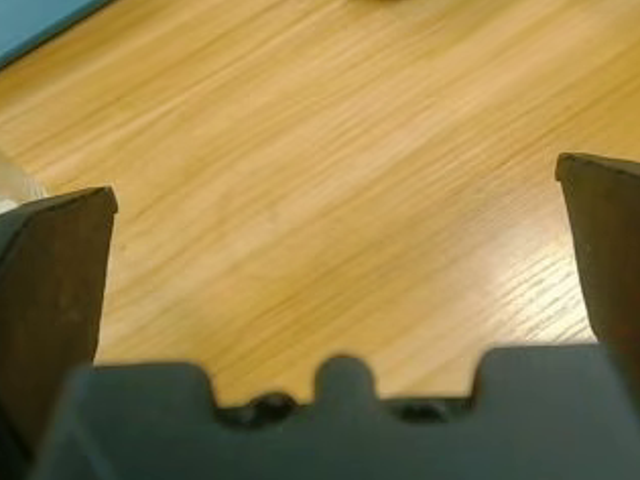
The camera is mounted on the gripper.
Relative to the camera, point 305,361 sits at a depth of 28 cm.
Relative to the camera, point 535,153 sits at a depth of 31 cm.
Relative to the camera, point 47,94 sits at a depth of 32 cm.
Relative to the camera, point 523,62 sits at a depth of 32 cm.
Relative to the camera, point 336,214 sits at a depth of 30 cm.
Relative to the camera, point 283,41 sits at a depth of 32 cm.
